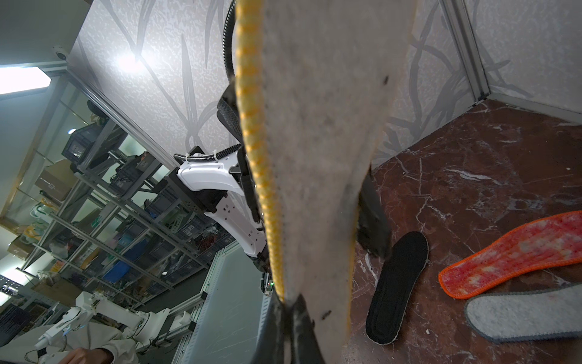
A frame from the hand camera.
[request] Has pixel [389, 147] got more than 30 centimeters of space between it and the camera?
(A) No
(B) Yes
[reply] B
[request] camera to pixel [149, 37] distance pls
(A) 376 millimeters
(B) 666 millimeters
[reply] B
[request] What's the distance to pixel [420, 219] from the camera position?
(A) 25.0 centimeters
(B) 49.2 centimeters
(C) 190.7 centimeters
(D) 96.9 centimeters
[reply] B
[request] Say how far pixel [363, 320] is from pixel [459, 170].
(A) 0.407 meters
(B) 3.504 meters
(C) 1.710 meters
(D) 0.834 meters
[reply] A
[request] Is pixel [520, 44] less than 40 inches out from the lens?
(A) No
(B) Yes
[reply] B
